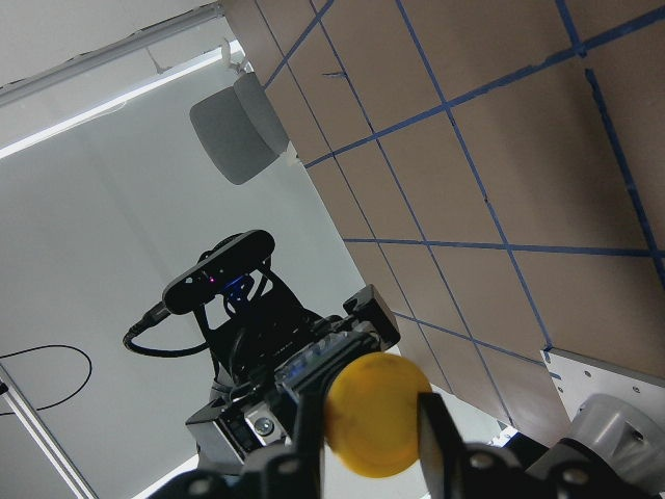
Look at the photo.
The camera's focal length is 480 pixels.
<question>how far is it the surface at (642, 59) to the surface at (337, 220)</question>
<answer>approx 98.5 centimetres</answer>
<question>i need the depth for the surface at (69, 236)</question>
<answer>Estimated at 221.9 centimetres.</answer>
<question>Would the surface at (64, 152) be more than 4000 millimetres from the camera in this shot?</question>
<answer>no</answer>
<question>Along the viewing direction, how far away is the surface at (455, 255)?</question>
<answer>The surface at (455, 255) sits about 91.4 centimetres away.</answer>
